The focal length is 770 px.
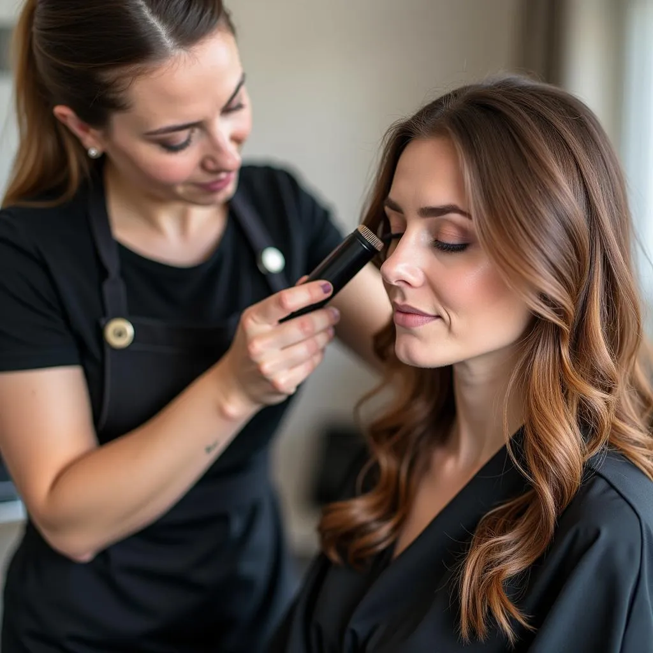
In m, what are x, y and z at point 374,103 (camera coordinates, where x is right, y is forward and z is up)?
(0.17, 2.69, 0.78)

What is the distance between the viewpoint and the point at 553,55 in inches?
87.4

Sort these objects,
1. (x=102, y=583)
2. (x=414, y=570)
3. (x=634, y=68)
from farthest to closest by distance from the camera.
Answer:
(x=634, y=68)
(x=102, y=583)
(x=414, y=570)

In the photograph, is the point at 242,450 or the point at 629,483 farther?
the point at 242,450

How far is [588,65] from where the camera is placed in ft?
7.08

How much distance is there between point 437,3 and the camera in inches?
104

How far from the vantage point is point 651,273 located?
4.01 feet

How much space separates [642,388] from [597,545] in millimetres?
322

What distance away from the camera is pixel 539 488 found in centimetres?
85

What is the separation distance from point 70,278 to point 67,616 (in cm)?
49

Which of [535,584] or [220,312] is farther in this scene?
[220,312]

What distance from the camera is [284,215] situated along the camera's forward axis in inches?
48.1

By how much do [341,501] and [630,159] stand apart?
1.51 meters

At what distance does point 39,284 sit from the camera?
1.04 m

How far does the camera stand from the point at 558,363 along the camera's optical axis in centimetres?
90

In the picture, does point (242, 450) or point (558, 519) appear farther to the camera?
point (242, 450)

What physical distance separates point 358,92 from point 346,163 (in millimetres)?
247

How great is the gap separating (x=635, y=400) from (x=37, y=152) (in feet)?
2.99

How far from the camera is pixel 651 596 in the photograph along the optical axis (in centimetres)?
78

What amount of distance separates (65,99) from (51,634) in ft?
2.48

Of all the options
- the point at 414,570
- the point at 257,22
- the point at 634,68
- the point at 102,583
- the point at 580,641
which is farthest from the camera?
the point at 257,22

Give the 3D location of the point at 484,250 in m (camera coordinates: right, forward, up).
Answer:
(0.17, 0.83, 0.08)

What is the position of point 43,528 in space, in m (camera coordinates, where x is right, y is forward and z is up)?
(-0.38, 1.04, -0.27)
